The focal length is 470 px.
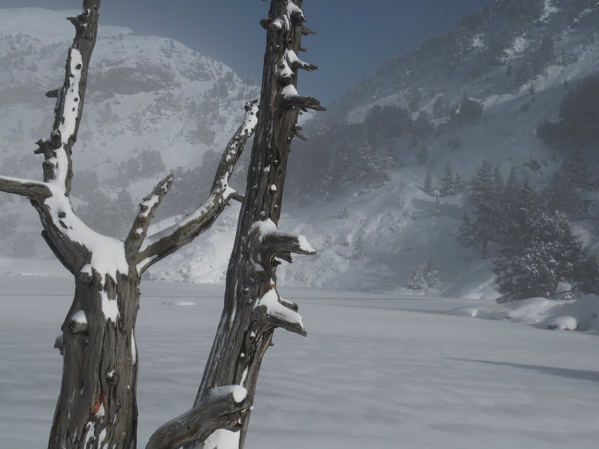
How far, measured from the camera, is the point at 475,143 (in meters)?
72.9

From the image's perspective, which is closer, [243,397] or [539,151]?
[243,397]

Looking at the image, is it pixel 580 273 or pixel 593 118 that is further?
pixel 593 118

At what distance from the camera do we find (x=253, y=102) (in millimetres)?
4016

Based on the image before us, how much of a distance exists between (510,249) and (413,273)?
1295 centimetres

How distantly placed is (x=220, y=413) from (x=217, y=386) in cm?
27

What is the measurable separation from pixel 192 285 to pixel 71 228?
42095 mm

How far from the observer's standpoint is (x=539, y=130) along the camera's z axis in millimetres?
69000

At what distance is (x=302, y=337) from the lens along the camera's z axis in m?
11.9

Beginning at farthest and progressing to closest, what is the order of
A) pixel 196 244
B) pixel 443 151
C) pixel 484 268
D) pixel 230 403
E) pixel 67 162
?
pixel 443 151 > pixel 196 244 > pixel 484 268 > pixel 67 162 > pixel 230 403

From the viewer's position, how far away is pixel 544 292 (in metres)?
30.1

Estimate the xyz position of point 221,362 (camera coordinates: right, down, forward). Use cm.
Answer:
(-50, 88, 301)

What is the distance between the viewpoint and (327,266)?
55281 millimetres

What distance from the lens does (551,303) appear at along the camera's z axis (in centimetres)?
2103

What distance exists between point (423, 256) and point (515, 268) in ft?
78.0

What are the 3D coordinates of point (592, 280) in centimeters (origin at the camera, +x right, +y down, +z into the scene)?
(1881, 359, 3012)

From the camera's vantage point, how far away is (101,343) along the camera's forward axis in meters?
2.85

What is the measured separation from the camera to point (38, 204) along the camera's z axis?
3.14m

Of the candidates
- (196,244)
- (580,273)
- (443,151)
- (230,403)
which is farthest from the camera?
(443,151)

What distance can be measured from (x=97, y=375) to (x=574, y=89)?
80962 millimetres

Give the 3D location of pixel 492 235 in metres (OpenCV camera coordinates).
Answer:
(20.56, 1.21, 49.84)

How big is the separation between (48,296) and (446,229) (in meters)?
45.3

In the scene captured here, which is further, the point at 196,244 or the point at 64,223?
the point at 196,244
